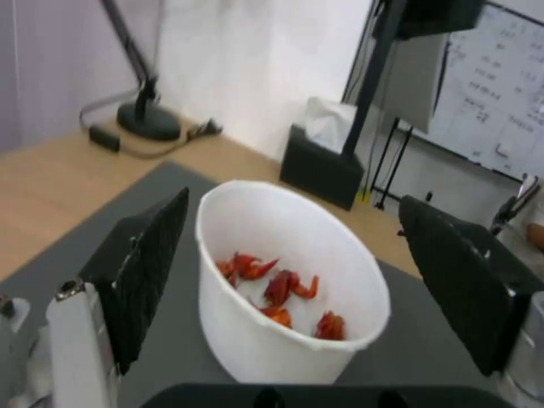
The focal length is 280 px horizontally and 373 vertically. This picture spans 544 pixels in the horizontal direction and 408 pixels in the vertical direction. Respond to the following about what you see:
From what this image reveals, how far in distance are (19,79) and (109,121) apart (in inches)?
18.99

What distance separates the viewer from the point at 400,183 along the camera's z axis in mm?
3024

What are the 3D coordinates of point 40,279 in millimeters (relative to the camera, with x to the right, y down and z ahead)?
(-254, 62, 299)

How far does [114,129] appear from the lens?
647 millimetres

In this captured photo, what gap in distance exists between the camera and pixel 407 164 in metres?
2.949

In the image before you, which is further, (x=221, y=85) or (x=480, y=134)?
(x=480, y=134)

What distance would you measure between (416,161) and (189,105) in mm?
2746

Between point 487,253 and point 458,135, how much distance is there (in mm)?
3124

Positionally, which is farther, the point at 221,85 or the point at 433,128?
the point at 433,128

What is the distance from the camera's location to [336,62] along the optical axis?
0.773 metres

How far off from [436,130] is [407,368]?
2.763m

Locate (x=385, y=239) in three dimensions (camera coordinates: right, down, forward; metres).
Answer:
(0.285, 0.065, 0.687)

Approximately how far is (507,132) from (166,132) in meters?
3.129

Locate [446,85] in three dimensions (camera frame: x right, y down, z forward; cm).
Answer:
(162.3, -83.0, 253.0)

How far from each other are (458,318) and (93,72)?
1.033m

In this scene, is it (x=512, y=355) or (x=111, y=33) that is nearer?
(x=512, y=355)

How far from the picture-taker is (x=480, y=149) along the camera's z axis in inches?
103.71

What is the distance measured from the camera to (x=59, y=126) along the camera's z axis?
907mm

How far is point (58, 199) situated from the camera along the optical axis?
40.2 centimetres

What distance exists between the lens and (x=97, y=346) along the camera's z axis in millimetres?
64

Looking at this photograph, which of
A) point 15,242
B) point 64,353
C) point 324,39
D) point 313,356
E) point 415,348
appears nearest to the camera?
point 64,353

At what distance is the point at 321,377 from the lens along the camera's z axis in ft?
0.836

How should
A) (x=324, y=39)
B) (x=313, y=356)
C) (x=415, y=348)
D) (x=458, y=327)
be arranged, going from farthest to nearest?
(x=324, y=39) > (x=415, y=348) > (x=313, y=356) > (x=458, y=327)
